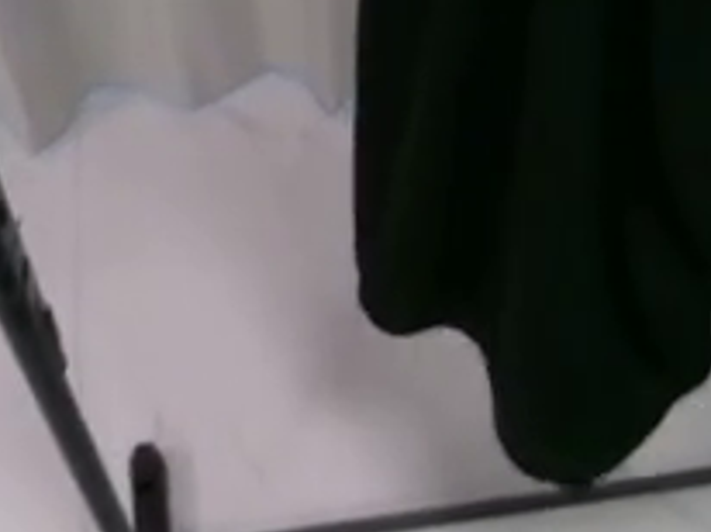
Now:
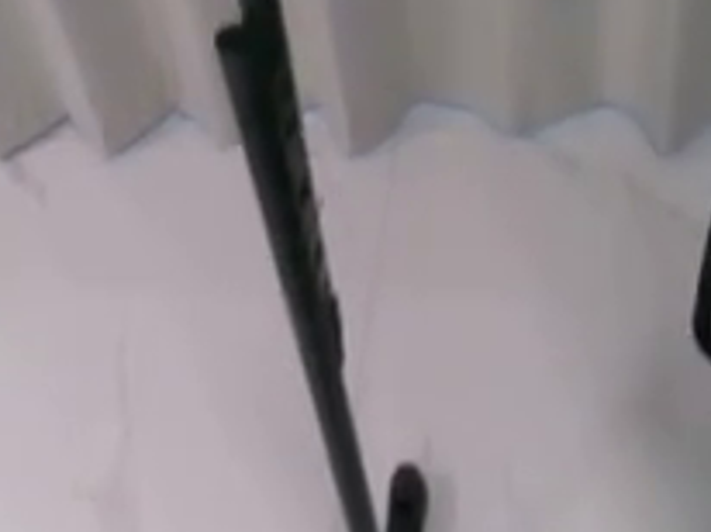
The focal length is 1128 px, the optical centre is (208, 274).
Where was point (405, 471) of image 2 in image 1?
[142, 451]
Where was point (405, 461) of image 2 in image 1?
[140, 442]
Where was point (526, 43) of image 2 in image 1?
[186, 15]
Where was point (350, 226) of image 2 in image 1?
[45, 218]
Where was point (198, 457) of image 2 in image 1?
out of view
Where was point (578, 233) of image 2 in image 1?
[263, 191]
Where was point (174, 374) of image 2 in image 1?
out of view
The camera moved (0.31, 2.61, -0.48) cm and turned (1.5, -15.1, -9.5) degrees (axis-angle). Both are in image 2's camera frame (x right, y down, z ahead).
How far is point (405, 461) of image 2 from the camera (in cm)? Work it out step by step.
In image 1: (140, 442)
Lens distortion: small
Corrected for the turn = (140, 442) rotated by (-1.5, 15.1, 9.5) degrees = (409, 486)
Shift in y = 486 - 461 = 25 px
Pixels from centre = 486 - 274 = 212 px
Depth = (focal length · move down - pixels from centre · move ahead) / shift = (1128 · 2.61 - 212 · (-0.48)) / 25 = (2944.08 - (-101.76)) / 25 = 3045.84 / 25 = 121.8 cm
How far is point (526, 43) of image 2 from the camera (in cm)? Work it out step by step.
In image 1: (186, 15)
Lens distortion: small
Corrected for the turn = (186, 15) rotated by (-1.5, 15.1, 9.5) degrees = (529, 63)
Shift in y = 63 - 43 = 20 px
Pixels from centre = 63 - 274 = -211 px
Depth = (focal length · move down - pixels from centre · move ahead) / shift = (1128 · 2.61 - (-211) · (-0.48)) / 20 = (2944.08 - 101.28) / 20 = 2842.8 / 20 = 142.1 cm
